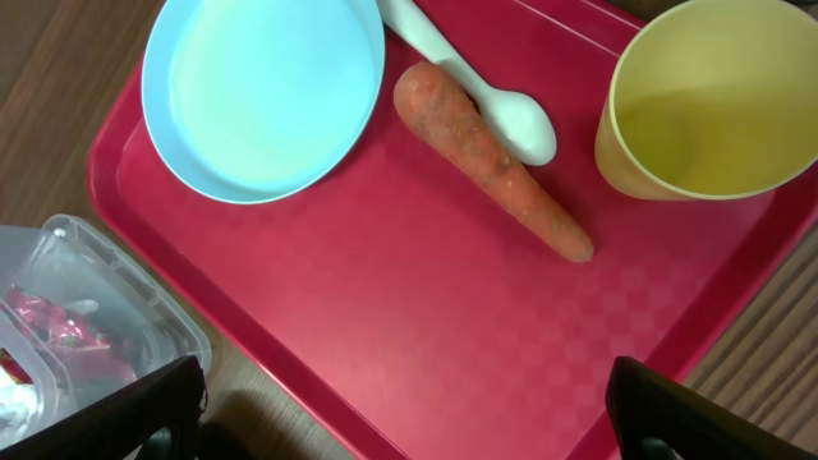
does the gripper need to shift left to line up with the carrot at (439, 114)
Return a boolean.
False
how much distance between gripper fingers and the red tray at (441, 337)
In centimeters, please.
Around 16.7 cm
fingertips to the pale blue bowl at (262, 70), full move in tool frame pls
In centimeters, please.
Left by 10.4 cm, up by 4.6 cm and forward by 24.2 cm
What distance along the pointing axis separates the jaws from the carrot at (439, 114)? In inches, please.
Around 6.3 in
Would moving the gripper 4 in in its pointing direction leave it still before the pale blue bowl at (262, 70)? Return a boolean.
True
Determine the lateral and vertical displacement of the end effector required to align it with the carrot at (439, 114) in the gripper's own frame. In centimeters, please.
Right by 1.6 cm and up by 3.0 cm
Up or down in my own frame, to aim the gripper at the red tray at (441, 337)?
Down
